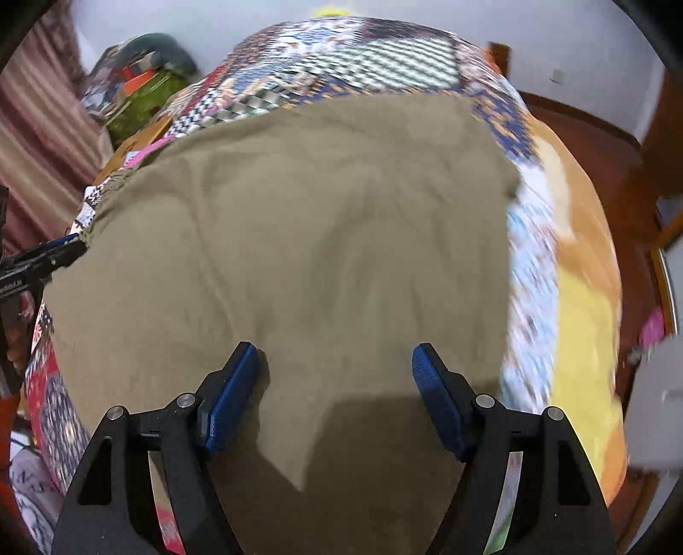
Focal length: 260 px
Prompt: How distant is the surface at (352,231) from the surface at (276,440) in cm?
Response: 11 centimeters.

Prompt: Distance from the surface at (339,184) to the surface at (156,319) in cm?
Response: 14 centimeters.

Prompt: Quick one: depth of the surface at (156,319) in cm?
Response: 12 centimeters.

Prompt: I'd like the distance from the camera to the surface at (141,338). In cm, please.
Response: 12 centimeters.

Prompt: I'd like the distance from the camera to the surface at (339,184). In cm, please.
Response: 17 centimeters.

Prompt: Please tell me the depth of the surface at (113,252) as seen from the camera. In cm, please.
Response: 15 centimeters.

